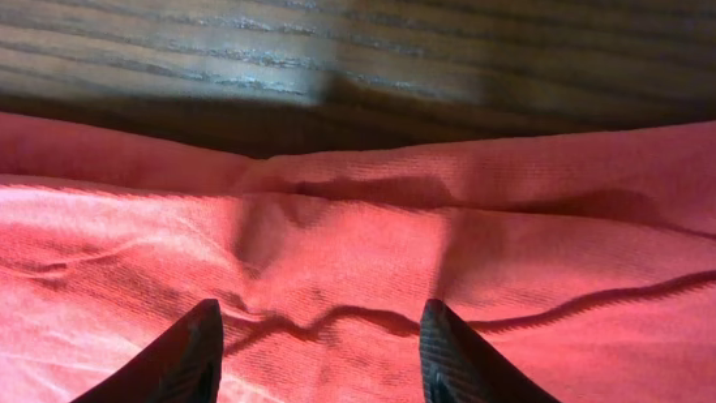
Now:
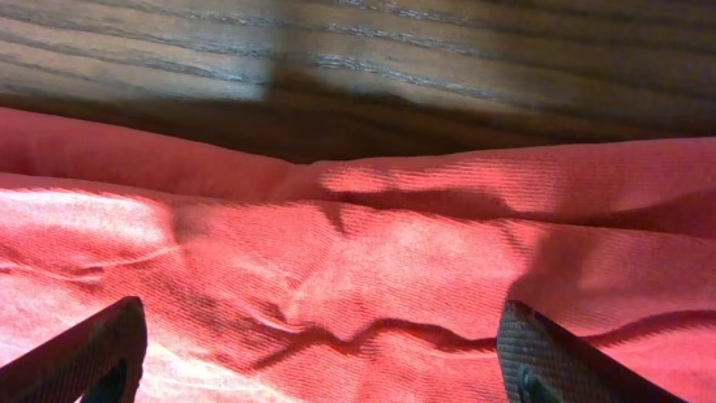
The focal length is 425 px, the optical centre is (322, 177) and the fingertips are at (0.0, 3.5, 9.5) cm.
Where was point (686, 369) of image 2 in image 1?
[615, 343]
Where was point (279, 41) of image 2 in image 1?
[237, 41]
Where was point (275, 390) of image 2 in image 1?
[238, 378]
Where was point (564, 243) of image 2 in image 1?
[503, 229]
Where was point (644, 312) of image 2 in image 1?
[577, 291]
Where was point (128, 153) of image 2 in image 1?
[90, 150]
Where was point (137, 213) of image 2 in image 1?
[99, 208]
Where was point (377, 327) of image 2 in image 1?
[335, 314]
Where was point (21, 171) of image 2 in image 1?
out of view
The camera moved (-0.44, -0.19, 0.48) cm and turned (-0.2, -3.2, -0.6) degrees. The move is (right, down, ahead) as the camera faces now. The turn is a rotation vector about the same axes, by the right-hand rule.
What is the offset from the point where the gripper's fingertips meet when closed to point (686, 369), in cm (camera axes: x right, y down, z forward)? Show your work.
Match in image 1: (615, 343)
Lens distortion: small
Corrected for the turn = (615, 343) rotated by (0.2, 3.2, 0.6) degrees = (649, 351)
Shift in x = 649 - 686 = -37 px
Pixels from centre = 649 - 322 = 327 px
Depth = (focal length * move right - pixels from centre * move ahead) / shift = (425 * (-0.44) - 327 * 0.48) / (-37) = (-187 - 156.96) / (-37) = -343.96 / (-37) = 9.3 cm
Right of the camera ~ 8.1 cm
Down from the camera ~ 4.3 cm
From the fingertips = (right, down, depth) - fingertips = (8.1, 4.3, 9.3) - (0.0, 3.5, 9.5) = (8.1, 0.8, -0.2) cm
Would the fingertips close on that exact spot? no
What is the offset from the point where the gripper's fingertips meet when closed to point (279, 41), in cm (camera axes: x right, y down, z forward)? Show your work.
Match in image 1: (237, 41)
Lens distortion: small
Corrected for the turn = (237, 41) rotated by (0.2, 3.2, 0.6) degrees = (263, 40)
Shift in x = 263 - 279 = -16 px
Pixels from centre = 263 - 322 = -59 px
Depth = (focal length * move right - pixels from centre * move ahead) / shift = (425 * (-0.44) - (-59) * 0.48) / (-16) = (-187 - (-28.32)) / (-16) = -158.68 / (-16) = 9.9 cm
Right of the camera = (x - centre x) * depth / focal length = (279 - 322) * 9.9 / 425 = -1.0 cm
Down from the camera = (y - centre y) * depth / focal length = (41 - 177) * 9.9 / 425 = -3.2 cm
From the fingertips = (right, down, depth) - fingertips = (-1.0, -3.2, 9.9) - (0.0, 3.5, 9.5) = (-1.0, -6.7, 0.4) cm
Would the fingertips close on that exact spot? no
